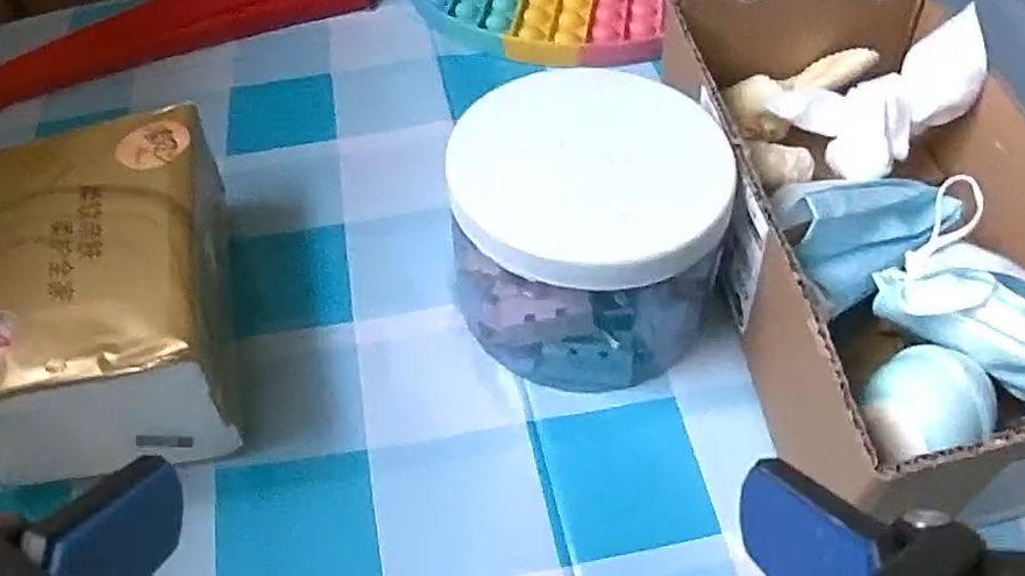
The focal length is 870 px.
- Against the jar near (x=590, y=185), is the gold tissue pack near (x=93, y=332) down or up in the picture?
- Down.
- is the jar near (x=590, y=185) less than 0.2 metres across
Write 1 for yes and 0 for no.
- 1
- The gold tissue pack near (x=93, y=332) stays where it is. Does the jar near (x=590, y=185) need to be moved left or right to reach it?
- Left.
